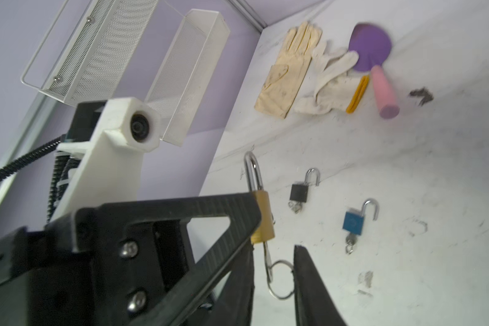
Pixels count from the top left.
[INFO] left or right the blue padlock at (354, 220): Right.
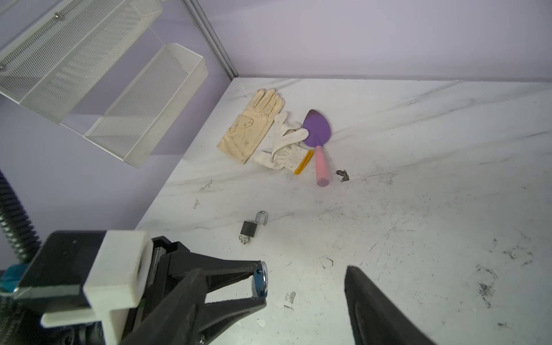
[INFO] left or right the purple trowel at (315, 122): Right.
